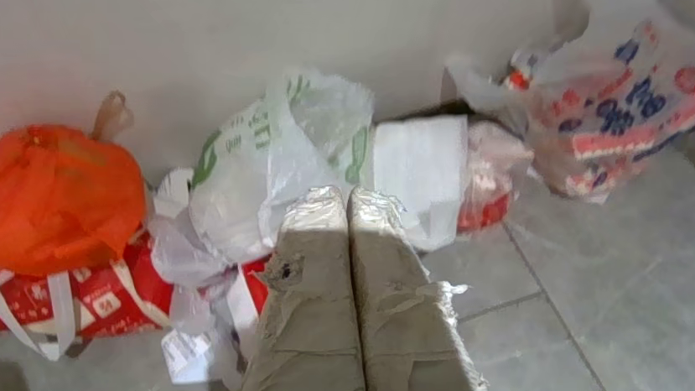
1. Please verify whether the lens is less than 25 centimetres from the orange-red bag at <38, 197>.
no
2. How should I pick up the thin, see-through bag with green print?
Gather it gently by its top and lift slowly, since thin plastic can tear or spill what's inside.
3. Is the surface at <490, 137> further back in the scene than the trash bag at <271, 163>?
yes
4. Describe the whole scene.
Several bags, many of them plastic, sit on a grey tiled floor against a pale wall. They come in orange, red, white and printed designs. Two pale gripper fingers with worn, ragged coverings point toward them from the bottom of the view.
5. distance camera the grey floor tiles at <638, 336>
82.8 centimetres
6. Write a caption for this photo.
A two-fingered gripper reaches toward a row of filled bags lined up along a wall.
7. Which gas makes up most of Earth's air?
Nitrogen
